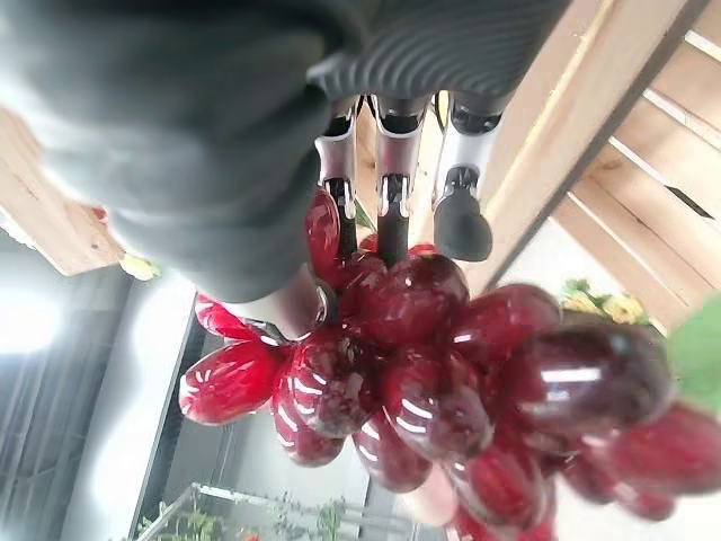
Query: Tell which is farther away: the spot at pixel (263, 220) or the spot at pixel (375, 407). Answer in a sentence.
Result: It's the spot at pixel (375, 407).
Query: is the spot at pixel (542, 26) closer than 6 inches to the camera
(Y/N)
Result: Y
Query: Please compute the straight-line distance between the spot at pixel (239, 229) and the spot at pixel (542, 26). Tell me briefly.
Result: Somewhere around 2.6 inches.
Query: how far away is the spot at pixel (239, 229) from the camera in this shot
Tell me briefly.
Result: About 2.4 inches from the camera.
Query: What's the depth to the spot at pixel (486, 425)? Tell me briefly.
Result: 3.3 inches from the camera.
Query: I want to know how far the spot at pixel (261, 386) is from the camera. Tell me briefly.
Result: Depth: 4.5 inches.
